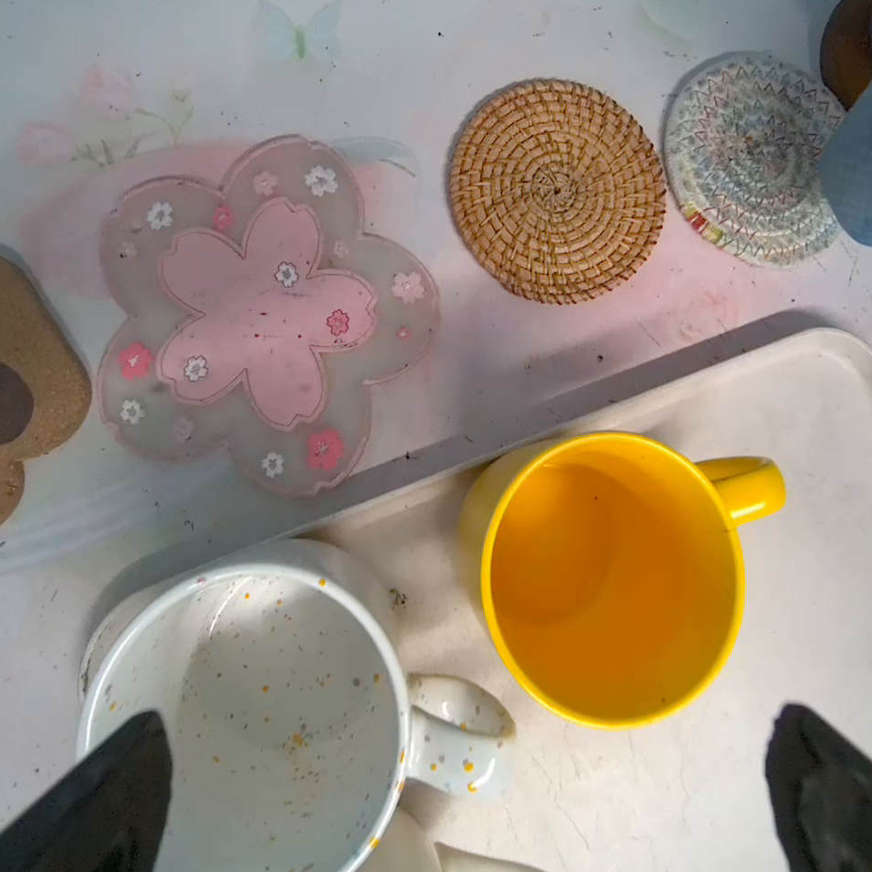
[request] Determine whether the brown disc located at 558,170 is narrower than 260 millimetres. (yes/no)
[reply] yes
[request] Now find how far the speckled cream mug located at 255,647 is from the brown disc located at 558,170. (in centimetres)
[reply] approx. 24.3 centimetres
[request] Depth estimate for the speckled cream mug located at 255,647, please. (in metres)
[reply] approx. 0.256 metres
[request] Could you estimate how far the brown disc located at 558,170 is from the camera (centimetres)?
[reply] approx. 30.0 centimetres
